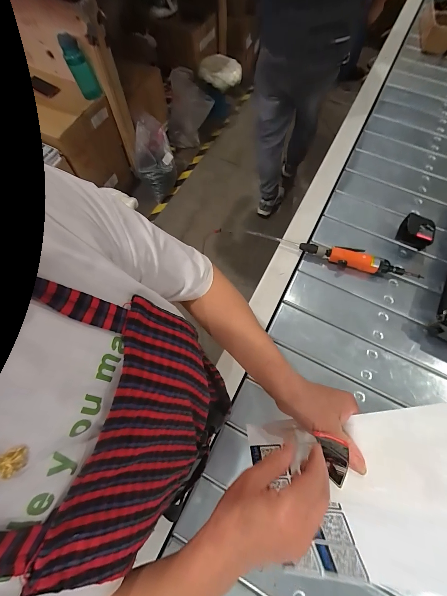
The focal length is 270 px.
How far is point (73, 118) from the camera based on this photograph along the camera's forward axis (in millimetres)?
1306

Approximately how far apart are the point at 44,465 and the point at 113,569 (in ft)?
0.347

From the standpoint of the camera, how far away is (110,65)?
1.161 metres

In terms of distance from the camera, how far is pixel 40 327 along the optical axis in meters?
0.164

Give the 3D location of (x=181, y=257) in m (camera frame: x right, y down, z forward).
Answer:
(-0.047, -0.045, 0.298)

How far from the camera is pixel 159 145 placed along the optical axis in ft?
5.144

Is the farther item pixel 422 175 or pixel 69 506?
pixel 422 175

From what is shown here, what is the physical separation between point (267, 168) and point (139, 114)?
75.8 centimetres

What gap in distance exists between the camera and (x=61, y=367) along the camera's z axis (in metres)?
0.169

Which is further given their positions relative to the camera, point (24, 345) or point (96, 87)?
point (96, 87)

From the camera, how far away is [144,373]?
0.675ft

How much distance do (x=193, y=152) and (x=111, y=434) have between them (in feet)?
6.807

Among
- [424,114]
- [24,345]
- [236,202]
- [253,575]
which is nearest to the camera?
[24,345]

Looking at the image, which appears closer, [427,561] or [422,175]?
[427,561]

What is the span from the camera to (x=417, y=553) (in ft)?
0.858

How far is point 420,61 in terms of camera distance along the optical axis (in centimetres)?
116.4

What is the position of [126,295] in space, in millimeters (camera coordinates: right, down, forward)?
(-81, -2, 222)

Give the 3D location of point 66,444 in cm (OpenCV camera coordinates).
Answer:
(-10.3, 9.6, 17.5)

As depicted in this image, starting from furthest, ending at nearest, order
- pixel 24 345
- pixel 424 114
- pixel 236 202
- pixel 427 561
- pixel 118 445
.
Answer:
pixel 236 202 → pixel 424 114 → pixel 427 561 → pixel 118 445 → pixel 24 345

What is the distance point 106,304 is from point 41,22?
1.582 meters

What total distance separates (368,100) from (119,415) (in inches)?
47.29

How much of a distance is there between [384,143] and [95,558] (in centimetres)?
123.2

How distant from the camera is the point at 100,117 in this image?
127.4cm
